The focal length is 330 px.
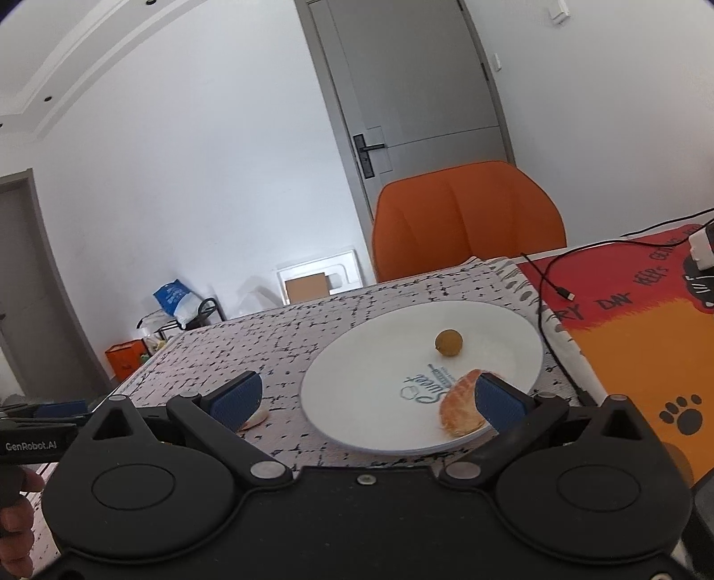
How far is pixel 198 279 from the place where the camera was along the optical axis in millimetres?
1938

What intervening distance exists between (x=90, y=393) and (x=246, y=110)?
2520 mm

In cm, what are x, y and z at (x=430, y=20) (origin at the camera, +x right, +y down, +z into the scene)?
(33.7, -145.2, 128.9)

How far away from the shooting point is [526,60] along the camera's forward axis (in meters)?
0.971

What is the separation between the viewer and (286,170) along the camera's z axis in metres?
1.662

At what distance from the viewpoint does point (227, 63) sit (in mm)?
1434

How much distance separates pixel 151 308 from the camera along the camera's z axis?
6.683ft

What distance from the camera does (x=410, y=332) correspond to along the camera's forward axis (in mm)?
347

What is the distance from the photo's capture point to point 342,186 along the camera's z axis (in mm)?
1673

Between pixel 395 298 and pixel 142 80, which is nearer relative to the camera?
pixel 395 298

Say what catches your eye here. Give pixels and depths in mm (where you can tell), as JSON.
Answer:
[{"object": "black cable", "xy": [549, 286]}, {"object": "small yellow-brown fruit", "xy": [449, 341], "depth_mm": 305}, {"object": "white plate", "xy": [357, 384], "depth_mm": 305}, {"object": "peeled orange segment", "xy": [460, 411], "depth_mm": 220}]

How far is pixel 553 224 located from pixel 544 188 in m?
0.754

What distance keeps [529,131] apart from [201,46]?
6.186 ft

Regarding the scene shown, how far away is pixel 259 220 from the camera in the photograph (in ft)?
5.831

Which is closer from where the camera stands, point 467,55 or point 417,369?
point 417,369

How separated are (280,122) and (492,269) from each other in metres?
1.529

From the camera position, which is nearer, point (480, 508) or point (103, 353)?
point (480, 508)

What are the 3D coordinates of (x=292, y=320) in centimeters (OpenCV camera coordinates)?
(-12.1, 4.1, 52.7)
